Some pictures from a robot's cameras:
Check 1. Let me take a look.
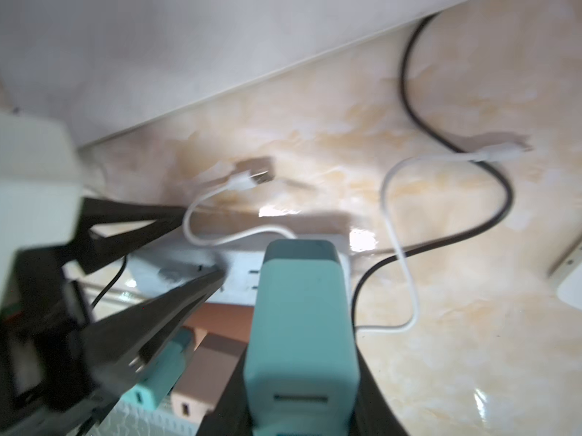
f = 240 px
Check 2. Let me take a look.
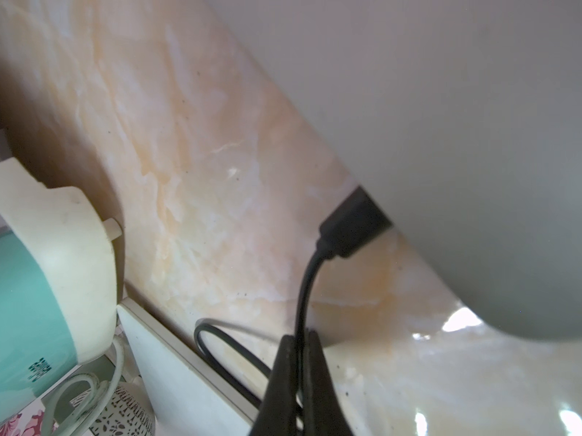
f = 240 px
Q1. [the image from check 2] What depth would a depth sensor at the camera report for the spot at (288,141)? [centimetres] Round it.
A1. 7 centimetres

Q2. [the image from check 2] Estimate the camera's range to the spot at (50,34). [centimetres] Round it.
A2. 10 centimetres

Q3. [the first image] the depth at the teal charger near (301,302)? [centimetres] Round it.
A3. 7 centimetres

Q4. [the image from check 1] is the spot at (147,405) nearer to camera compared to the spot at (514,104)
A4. No

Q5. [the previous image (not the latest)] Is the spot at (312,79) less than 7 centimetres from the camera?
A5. No

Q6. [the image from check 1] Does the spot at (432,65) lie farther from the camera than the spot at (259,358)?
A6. Yes

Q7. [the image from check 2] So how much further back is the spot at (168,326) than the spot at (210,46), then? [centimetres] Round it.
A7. 11 centimetres

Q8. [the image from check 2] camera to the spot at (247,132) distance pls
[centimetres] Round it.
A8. 7 centimetres

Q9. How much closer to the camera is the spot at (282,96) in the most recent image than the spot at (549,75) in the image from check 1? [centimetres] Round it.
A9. 6 centimetres

